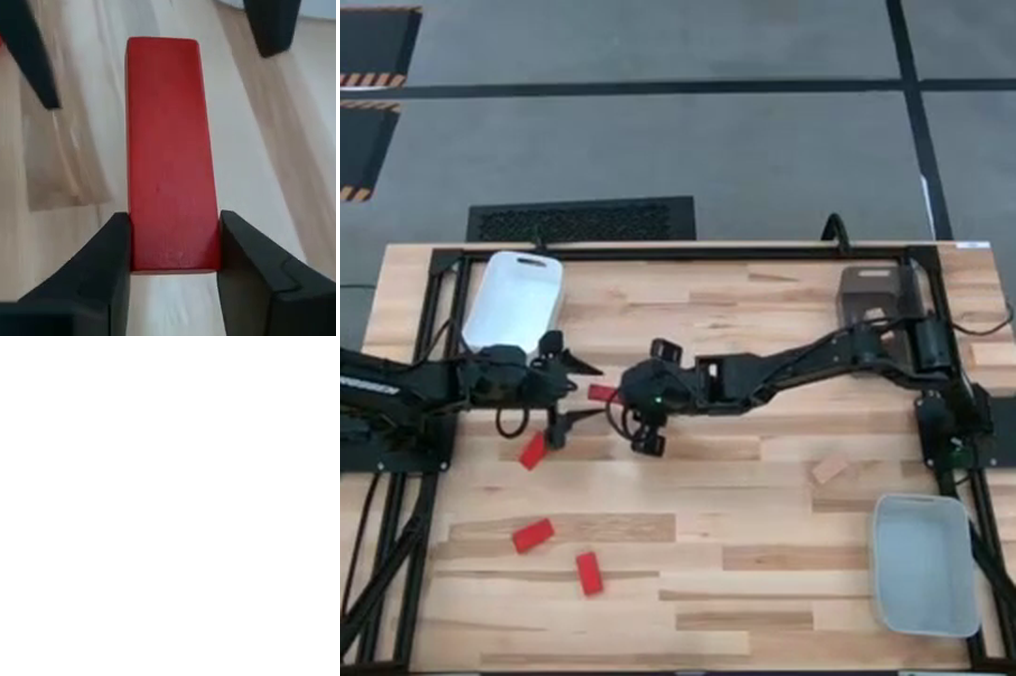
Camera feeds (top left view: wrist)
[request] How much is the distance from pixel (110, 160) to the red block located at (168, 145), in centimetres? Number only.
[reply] 8.6
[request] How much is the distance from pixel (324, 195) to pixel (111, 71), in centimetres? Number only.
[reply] 13.9
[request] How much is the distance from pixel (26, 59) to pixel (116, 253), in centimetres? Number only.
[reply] 5.0
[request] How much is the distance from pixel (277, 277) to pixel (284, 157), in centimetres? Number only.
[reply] 15.3
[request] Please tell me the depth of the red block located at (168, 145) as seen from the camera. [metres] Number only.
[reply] 0.108
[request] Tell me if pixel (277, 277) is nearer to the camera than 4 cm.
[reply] No.
